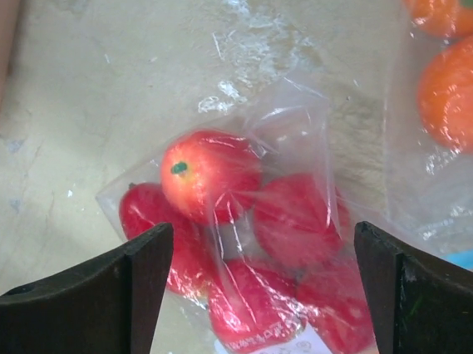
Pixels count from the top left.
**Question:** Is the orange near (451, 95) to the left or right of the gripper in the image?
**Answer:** Right.

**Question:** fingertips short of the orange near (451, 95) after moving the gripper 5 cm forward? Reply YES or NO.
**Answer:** YES.

